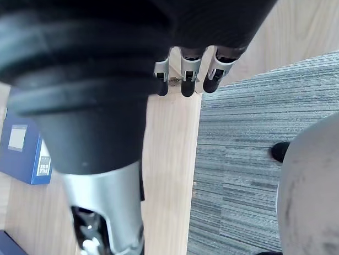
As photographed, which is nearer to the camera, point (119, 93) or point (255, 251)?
point (119, 93)

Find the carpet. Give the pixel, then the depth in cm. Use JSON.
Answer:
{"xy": [250, 160], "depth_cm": 57.1}

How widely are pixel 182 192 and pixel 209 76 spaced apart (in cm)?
52.3

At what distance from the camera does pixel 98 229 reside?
6.0 cm

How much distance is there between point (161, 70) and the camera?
15.9 cm

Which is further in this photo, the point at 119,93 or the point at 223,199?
the point at 223,199

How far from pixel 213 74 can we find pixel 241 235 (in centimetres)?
58.4

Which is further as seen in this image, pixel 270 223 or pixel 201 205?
pixel 201 205

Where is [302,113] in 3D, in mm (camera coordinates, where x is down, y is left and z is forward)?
(-42, -406, 522)

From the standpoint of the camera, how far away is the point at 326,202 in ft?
0.270

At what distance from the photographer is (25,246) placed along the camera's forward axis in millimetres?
372

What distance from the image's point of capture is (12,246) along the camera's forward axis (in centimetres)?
36.4

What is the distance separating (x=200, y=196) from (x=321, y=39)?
58.5 cm

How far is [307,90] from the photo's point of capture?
52.6cm

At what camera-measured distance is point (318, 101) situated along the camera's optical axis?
505mm

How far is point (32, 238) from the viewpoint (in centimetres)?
36.8

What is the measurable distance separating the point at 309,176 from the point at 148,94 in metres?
0.100

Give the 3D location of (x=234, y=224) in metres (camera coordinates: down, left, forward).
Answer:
(0.325, -0.219, 0.554)
